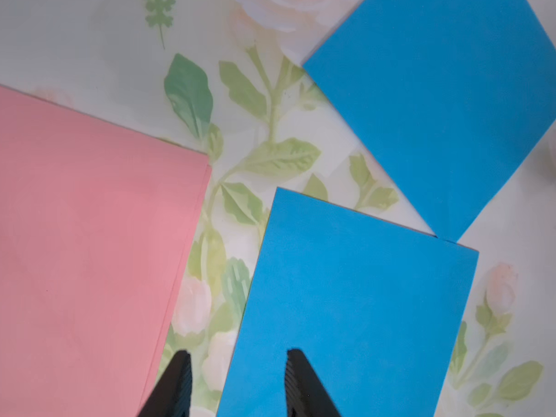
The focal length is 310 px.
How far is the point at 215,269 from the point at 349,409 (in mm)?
152

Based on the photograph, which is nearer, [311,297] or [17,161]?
[17,161]

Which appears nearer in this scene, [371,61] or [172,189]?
[172,189]

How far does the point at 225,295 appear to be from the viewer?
219mm

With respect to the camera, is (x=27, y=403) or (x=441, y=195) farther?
(x=441, y=195)

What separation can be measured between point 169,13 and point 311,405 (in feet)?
0.717

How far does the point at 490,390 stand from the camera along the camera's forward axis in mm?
296

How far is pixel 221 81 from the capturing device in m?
0.207

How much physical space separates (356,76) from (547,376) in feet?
0.992

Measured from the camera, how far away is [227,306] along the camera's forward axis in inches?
8.67

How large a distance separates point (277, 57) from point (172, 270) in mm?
158

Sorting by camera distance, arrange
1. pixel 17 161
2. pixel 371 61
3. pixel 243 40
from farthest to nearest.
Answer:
pixel 371 61 → pixel 243 40 → pixel 17 161

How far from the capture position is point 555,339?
0.308 meters

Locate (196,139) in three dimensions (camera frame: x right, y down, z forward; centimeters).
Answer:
(-5.7, -4.4, 20.5)

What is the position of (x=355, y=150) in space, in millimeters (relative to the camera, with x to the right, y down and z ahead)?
(56, -41, 239)

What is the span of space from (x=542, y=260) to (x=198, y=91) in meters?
0.318

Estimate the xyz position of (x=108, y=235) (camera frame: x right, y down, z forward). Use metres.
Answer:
(-0.111, 0.017, 0.191)

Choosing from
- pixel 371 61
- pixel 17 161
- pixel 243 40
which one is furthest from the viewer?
pixel 371 61

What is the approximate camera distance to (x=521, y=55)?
0.276 meters

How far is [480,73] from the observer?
0.871 feet

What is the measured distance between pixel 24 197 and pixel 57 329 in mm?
82

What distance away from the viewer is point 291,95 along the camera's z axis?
22.2cm

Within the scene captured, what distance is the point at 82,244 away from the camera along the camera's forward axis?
18.6 cm
